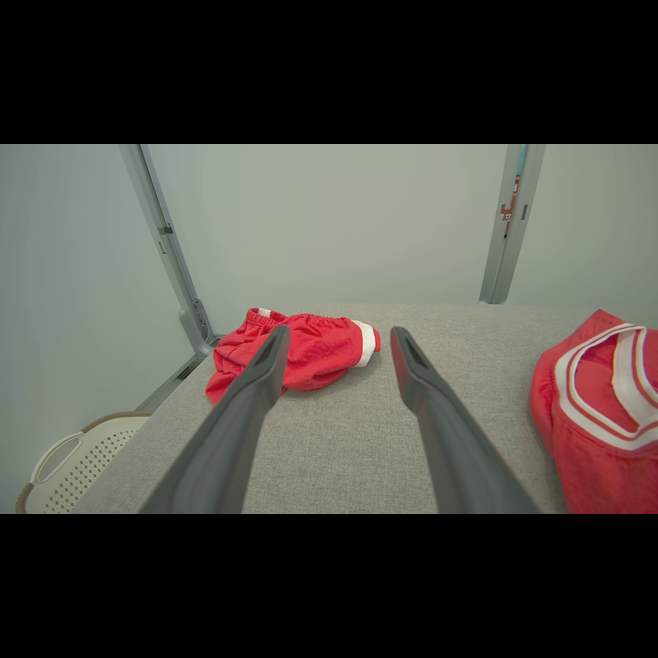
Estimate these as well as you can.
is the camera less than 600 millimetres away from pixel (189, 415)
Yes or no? yes
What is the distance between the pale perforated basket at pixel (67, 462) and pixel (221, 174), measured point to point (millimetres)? 766
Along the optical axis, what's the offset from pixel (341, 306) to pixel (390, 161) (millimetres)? 119
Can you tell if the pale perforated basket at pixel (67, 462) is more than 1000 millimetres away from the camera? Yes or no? no
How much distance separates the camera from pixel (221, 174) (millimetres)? 682
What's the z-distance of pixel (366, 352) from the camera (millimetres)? 275
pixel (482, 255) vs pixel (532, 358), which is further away pixel (482, 255)
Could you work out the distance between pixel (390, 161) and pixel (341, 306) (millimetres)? 398
